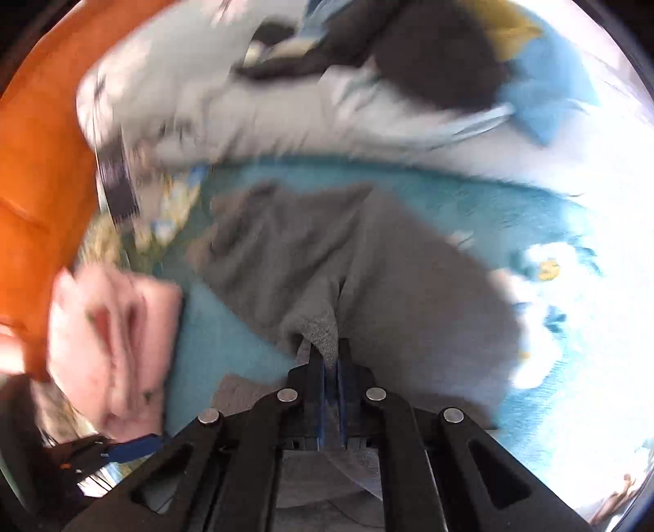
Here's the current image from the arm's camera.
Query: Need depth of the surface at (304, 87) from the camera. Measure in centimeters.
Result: approximately 22.0 cm
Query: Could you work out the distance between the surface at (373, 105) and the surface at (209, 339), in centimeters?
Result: approximately 28.7 cm
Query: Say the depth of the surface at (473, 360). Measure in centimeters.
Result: approximately 15.7 cm
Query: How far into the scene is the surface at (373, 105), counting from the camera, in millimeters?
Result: approximately 195 mm
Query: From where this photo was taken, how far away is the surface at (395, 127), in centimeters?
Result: approximately 18.9 cm
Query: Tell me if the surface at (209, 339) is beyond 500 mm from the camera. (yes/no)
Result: no
